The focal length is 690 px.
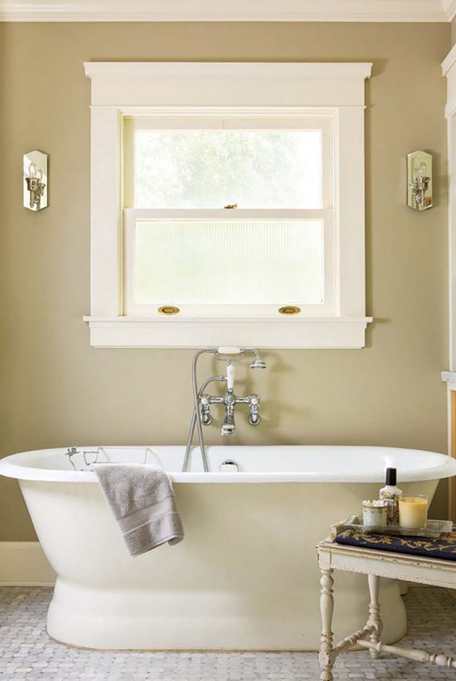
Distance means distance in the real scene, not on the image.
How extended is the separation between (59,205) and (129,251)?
1.21 feet

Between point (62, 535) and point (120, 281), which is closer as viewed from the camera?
point (62, 535)

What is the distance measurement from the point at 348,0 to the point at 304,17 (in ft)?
0.67

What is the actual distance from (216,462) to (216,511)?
61 cm

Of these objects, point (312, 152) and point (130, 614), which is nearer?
point (130, 614)

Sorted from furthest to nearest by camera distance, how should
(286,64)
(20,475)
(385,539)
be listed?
(286,64) → (20,475) → (385,539)

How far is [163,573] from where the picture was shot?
2381mm

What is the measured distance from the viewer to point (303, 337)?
3.08 meters

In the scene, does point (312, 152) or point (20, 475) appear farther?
point (312, 152)

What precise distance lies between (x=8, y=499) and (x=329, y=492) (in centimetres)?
157

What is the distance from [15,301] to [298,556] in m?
1.70

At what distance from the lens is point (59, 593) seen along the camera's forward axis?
253cm

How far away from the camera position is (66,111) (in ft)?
10.3

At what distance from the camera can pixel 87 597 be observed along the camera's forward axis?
96.7 inches

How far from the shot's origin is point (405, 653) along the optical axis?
6.90ft

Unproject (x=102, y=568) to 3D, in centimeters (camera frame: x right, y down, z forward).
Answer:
(-44, 79, 239)

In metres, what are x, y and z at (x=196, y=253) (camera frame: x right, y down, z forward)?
(-0.15, -0.40, 3.19)

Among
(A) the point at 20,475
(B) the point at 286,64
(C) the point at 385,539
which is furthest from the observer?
(B) the point at 286,64

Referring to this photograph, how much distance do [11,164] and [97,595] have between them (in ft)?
6.28

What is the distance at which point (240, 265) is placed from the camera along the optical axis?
318 centimetres

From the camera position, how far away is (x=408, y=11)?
309cm

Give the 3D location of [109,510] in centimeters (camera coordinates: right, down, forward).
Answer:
(-40, 57, 231)

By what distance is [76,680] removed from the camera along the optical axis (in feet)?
7.20
